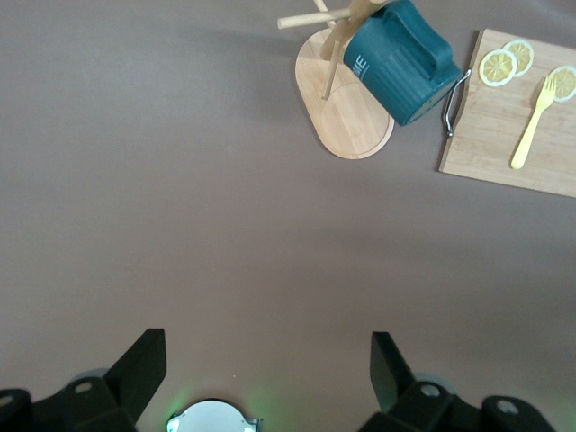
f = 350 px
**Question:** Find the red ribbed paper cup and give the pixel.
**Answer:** no red ribbed paper cup visible

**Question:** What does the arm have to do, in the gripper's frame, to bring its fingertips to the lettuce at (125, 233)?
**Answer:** no lettuce visible

